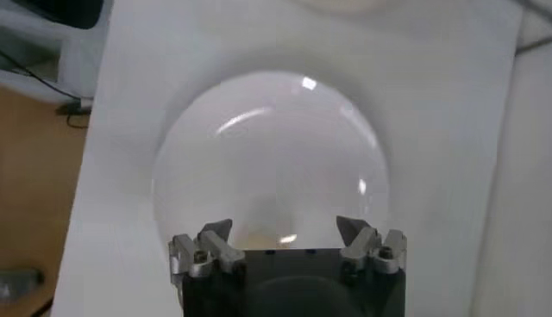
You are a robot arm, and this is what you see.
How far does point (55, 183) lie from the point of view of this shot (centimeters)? 105.0 centimeters
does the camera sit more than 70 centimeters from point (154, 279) No
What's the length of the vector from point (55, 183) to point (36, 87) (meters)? 0.389 meters
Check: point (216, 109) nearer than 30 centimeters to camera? No
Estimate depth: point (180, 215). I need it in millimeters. 375 millimeters
